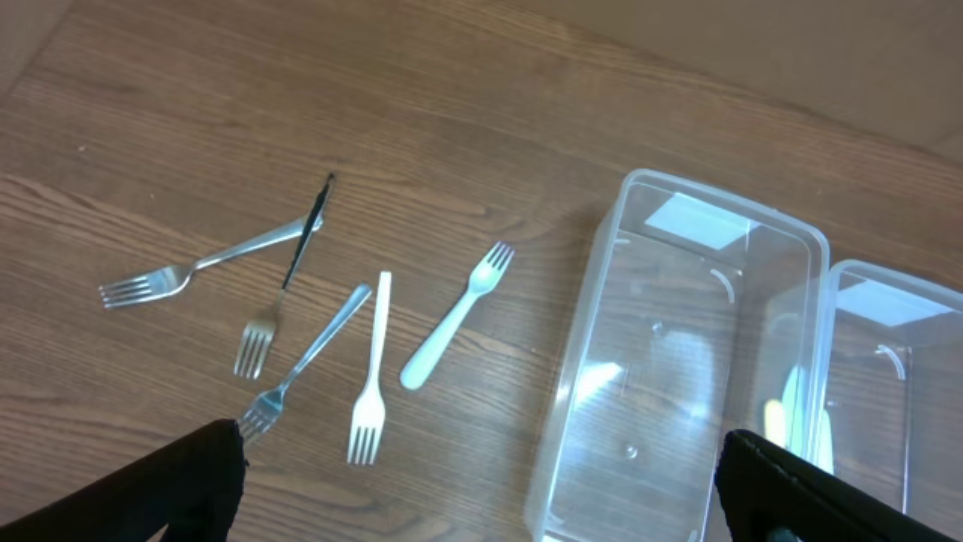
[INFO] the white fork @ (x=369, y=405) distance from fingertips: 13.8 inches
[INFO] the container @ (x=694, y=337) lateral position vs fingertips: Right: 8.1 inches
[INFO] fingertip approach offset of the container @ (x=694, y=337): 13.0 inches
